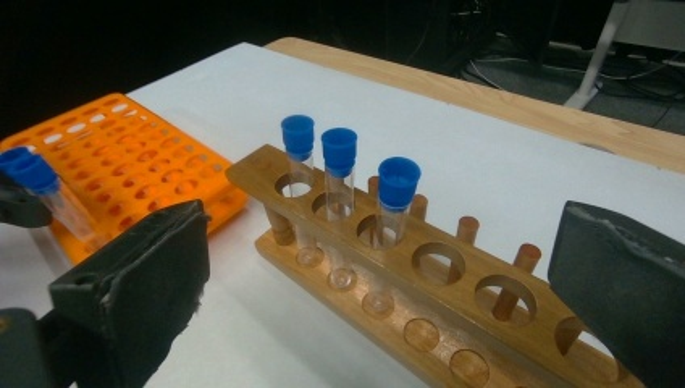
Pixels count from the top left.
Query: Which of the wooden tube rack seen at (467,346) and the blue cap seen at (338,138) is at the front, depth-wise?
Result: the blue cap
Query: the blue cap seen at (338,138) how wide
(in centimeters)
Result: 1.5 cm
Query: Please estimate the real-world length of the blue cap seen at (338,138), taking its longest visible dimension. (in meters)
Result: 0.022 m
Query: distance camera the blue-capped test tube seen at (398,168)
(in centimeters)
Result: 14.1 cm
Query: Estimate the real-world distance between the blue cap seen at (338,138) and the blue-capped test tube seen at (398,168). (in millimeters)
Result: 34 mm
